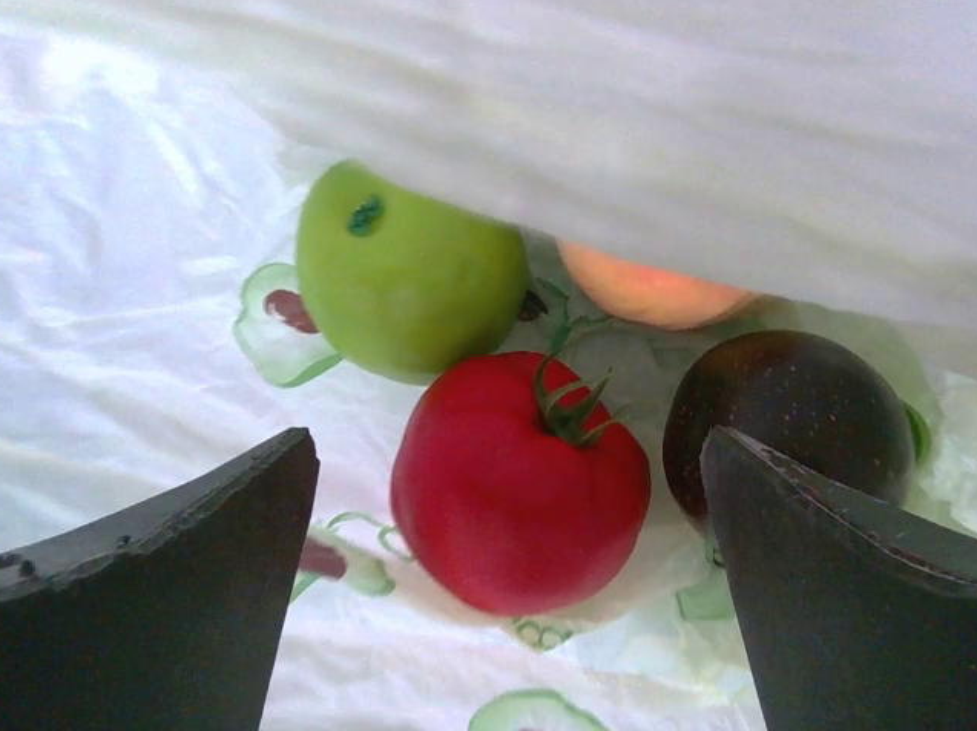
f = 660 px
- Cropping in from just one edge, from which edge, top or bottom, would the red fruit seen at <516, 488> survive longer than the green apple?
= top
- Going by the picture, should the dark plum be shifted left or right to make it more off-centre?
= right
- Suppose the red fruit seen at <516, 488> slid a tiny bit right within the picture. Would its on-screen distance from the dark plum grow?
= no
